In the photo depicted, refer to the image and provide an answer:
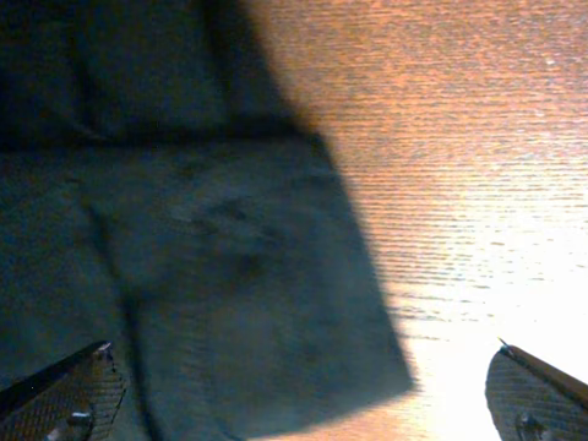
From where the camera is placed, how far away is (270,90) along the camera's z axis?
15.9 centimetres

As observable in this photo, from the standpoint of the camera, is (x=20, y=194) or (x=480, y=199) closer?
(x=480, y=199)

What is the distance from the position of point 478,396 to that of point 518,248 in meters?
0.075

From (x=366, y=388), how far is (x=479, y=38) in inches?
6.11

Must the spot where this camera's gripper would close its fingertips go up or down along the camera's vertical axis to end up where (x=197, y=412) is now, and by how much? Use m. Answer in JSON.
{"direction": "down", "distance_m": 0.060}

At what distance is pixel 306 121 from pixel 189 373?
0.428ft

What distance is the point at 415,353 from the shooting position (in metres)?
0.182

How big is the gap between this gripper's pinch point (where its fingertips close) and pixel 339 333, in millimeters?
84

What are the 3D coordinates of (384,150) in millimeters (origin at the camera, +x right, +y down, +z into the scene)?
(36, -28, 157)

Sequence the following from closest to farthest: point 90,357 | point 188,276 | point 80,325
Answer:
point 90,357
point 188,276
point 80,325

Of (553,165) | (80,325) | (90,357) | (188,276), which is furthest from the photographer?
(80,325)

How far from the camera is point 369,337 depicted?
17.8cm

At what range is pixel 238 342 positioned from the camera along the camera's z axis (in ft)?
0.605

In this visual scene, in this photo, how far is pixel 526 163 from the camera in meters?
0.148

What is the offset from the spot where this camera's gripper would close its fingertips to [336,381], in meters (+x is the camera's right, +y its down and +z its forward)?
(0.017, 0.039, 0.087)

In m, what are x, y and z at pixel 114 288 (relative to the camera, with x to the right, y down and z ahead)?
(-0.084, 0.032, 0.189)

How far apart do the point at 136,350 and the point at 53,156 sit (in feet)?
0.321

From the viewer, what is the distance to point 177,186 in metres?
0.167

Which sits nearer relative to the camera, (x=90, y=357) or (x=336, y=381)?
(x=90, y=357)

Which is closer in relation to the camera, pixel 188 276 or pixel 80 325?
pixel 188 276

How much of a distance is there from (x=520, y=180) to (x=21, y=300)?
0.238 metres

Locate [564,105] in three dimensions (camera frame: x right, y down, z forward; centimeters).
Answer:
(9.8, -4.2, 14.0)

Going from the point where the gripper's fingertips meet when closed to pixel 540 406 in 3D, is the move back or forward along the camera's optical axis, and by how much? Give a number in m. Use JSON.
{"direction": "back", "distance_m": 0.020}

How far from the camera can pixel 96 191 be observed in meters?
0.175

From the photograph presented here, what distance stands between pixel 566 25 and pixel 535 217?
6.9 cm

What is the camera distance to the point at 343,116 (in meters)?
0.157

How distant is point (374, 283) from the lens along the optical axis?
0.174m
